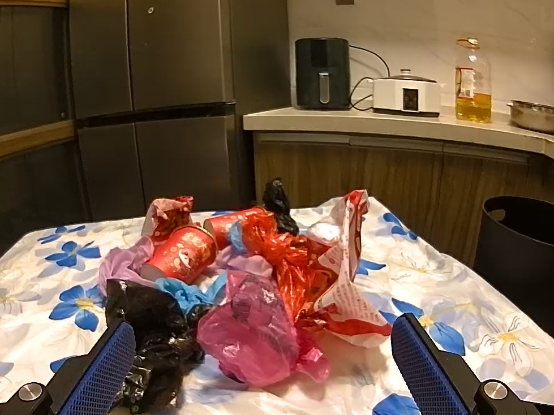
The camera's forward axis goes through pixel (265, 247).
Question: x, y, z in m of the red paper cup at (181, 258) relative to the camera (x right, y up, z forward)?
Answer: (-0.094, -0.033, 0.384)

